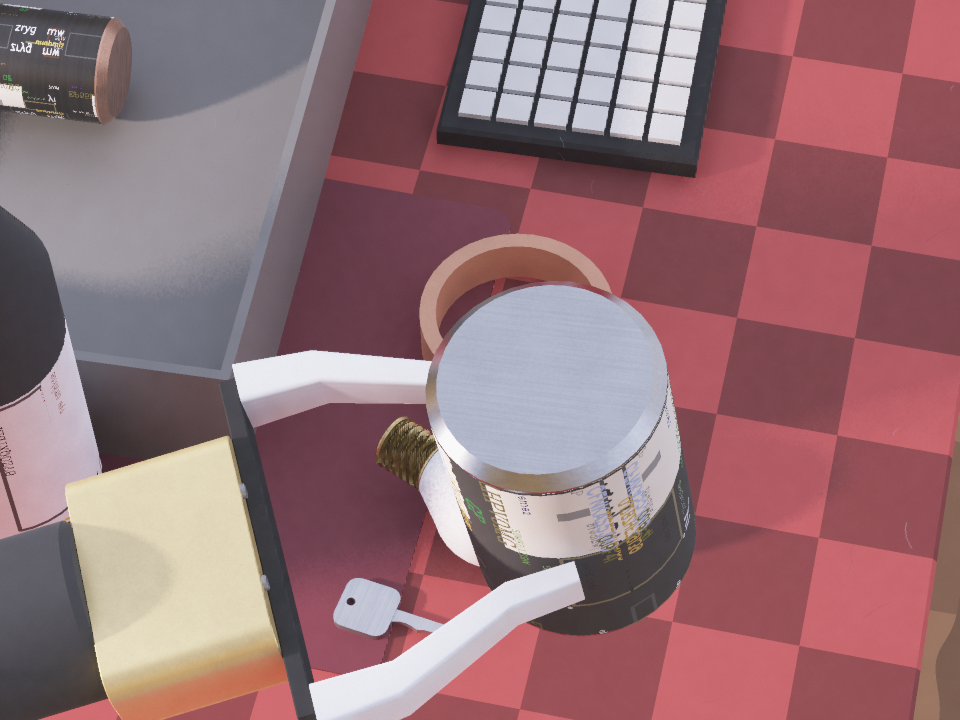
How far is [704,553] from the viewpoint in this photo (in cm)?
117.9

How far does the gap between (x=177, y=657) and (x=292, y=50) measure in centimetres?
59.7

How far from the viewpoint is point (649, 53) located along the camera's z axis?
4.369 feet

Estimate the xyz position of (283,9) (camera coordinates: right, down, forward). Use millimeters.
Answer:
(-102, -182, 1367)

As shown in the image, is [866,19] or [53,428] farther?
[866,19]

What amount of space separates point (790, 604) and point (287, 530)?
0.746 feet

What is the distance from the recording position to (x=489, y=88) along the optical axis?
131.8 centimetres

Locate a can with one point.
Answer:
[566,449]

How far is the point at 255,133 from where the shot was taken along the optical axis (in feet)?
4.327

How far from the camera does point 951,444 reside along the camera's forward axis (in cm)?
121.1

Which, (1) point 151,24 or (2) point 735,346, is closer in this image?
(2) point 735,346

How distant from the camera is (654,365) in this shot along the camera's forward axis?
79.1 cm

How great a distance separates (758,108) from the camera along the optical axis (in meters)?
1.328

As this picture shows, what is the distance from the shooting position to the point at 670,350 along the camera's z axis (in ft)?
4.078

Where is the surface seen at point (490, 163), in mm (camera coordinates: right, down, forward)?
(5, -98, 1310)

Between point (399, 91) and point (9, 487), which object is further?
point (399, 91)

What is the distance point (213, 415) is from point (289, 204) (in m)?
0.116

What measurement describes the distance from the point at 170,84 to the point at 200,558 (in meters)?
0.557
